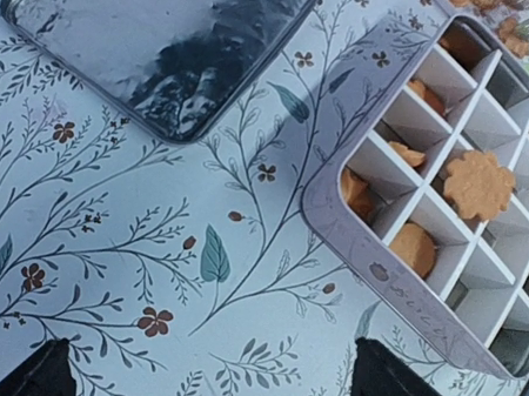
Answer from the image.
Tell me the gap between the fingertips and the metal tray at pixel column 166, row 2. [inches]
9.5 in
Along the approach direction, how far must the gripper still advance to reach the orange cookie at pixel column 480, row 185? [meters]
0.106 m
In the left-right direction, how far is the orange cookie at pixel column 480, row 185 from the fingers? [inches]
right by 5.9 in
